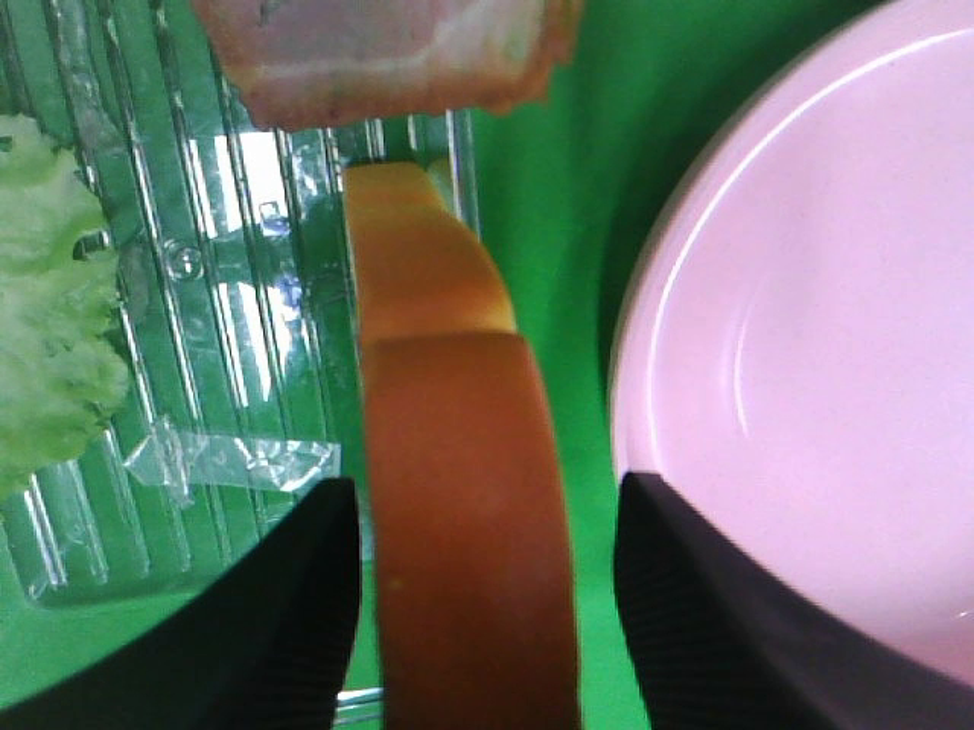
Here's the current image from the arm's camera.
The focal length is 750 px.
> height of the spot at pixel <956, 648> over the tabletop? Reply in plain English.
It's 1.8 cm up.
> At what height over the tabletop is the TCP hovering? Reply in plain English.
The drop is 8.5 cm.
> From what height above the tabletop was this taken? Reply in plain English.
The camera is at 18.9 cm.
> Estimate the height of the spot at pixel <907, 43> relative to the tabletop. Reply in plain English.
Its height is 1.9 cm.
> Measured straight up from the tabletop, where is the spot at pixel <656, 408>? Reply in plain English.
Its height is 1.5 cm.
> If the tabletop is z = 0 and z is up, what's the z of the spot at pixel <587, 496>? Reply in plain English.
Its height is 0.0 cm.
